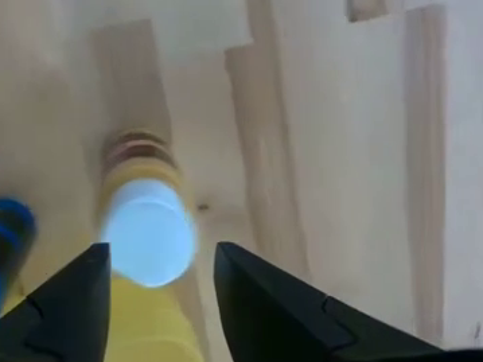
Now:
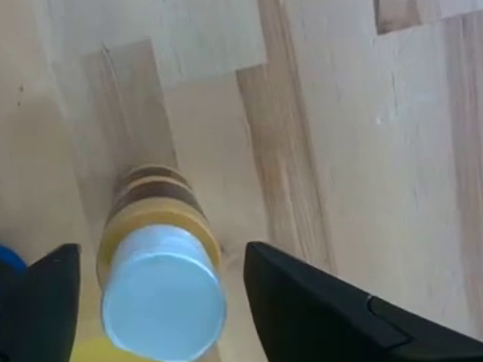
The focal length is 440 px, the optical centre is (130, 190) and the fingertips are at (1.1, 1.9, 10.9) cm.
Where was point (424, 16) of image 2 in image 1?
[390, 7]
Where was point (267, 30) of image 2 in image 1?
[252, 13]
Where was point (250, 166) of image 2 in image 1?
[234, 134]
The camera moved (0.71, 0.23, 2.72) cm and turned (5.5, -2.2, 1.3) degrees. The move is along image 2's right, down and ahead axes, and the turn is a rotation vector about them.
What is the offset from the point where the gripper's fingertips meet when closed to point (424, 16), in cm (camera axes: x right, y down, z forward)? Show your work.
Match in image 1: (390, 7)
Lens distortion: small
Without the rotation = (390, 7) rotated by (-5.5, 2.2, -1.3) degrees = (400, 45)
Parallax in y = 45 - 16 = 29 px
Pixels from centre = 45 - 190 = -145 px
Depth = (focal length × move down - pixels from centre × move ahead) / parallax = (440 × 0.23 - (-145) × 2.72) / 29 = (101.2 - (-394.4)) / 29 = 495.6 / 29 = 17.1 cm
Right of the camera ≈ 11.6 cm
Down from the camera ≈ -6.8 cm
From the fingertips = (right, down, depth) - fingertips = (11.6, -6.8, 17.1) - (1.1, 1.9, 10.9) = (10.5, -8.7, 6.2) cm
Between the fingers? no
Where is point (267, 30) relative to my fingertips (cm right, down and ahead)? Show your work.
Match in image 1: (252, 13)
Lens distortion: small
Without the rotation = (252, 13) rotated by (-5.5, 2.2, -1.3) degrees = (262, 56)
Parallax in y = 56 - 30 = 26 px
Pixels from centre = 56 - 190 = -134 px
Depth = (focal length × move down - pixels from centre × move ahead) / parallax = (440 × 0.23 - (-134) × 2.72) / 26 = (101.2 - (-364.48)) / 26 = 465.68 / 26 = 17.9 cm
Right of the camera = (x - centre x) × depth / focal length = (267 - 130) × 17.9 / 440 = 5.6 cm
Down from the camera = (y - centre y) × depth / focal length = (30 - 190) × 17.9 / 440 = -6.5 cm
From the fingertips = (right, down, depth) - fingertips = (5.6, -6.5, 17.9) - (1.1, 1.9, 10.9) = (4.5, -8.4, 7.0) cm
Between the fingers? no
